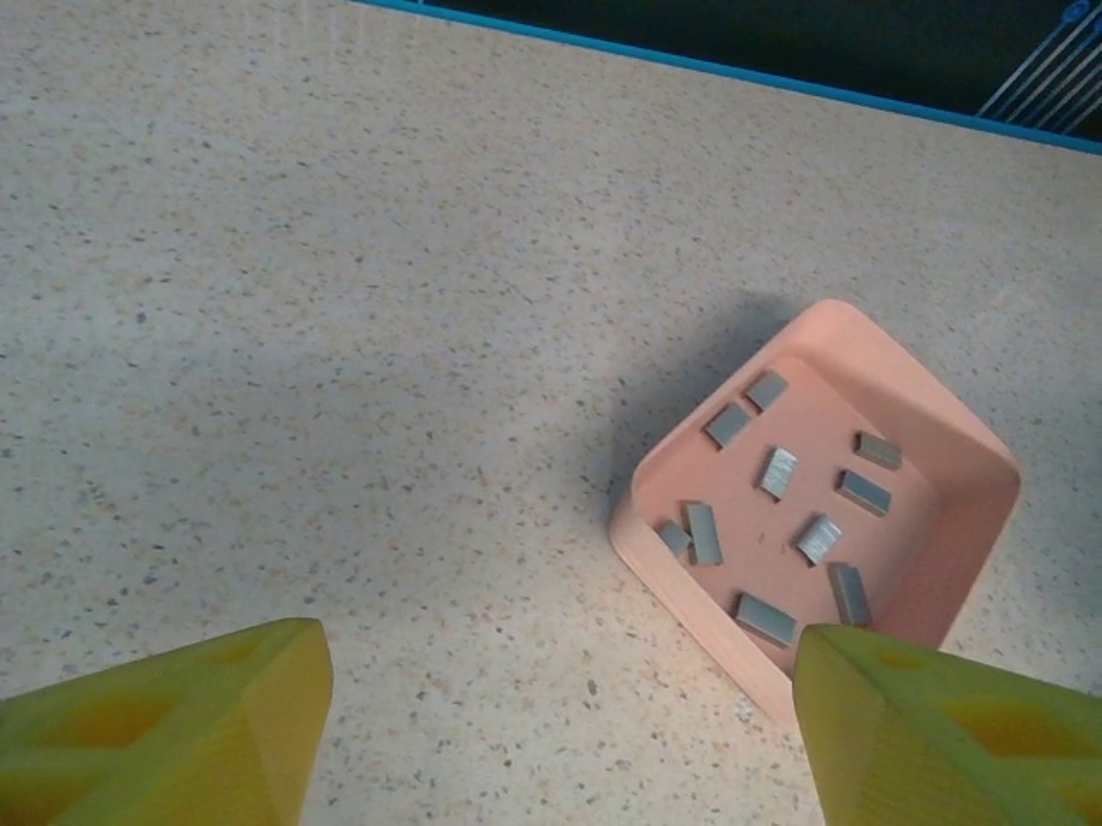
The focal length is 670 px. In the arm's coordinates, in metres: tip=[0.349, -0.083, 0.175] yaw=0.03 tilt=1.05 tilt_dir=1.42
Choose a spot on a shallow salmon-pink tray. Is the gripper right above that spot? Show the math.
Shallow salmon-pink tray: at (947, 551)
Going straight down, the gripper lands at: (412, 751)
Gap right in the picture ≈ 0.235 m
Gap up in the picture ≈ 0.091 m
Picture right, in the arm's axes = (cos(yaw), sin(yaw)) = (cos(0.03), sin(0.03)) = (1.000, 0.030)
Picture up, in the arm's axes = (-sin(yaw), cos(yaw)) = (-0.030, 1.000)
Move = gap right × picture right + gap up × picture up = 0.235 × (1.000, 0.030) + 0.091 × (-0.030, 1.000) = (0.232, 0.098) m
New position = tip + move = (0.349, -0.083) + (0.232, 0.098) = (0.581, 0.015) m
Length of the move = √(0.232² + 0.098²) = 0.252 m
Lined up (within 0.02 m)? 0.252 ≥ 0.02, so no
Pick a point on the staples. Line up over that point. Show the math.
Staples: at (780, 472)
Going straight down, the gripper lands at: (412, 751)
Gap right in the picture ≈ 0.161 m
Gap up in the picture ≈ 0.127 m
Picture right, in the arm's axes = (cos(yaw), sin(yaw)) = (cos(0.03), sin(0.03)) = (1.000, 0.030)
Picture up, in the arm's axes = (-sin(yaw), cos(yaw)) = (-0.030, 1.000)
Move = gap right × picture right + gap up × picture up = 0.161 × (1.000, 0.030) + 0.127 × (-0.030, 1.000) = (0.157, 0.132) m
New position = tip + move = (0.349, -0.083) + (0.157, 0.132) = (0.506, 0.049) m
Length of the move = √(0.157² + 0.132²) = 0.205 m
Lined up before the move (within 0.02 m)? 0.205 ≥ 0.02, so no
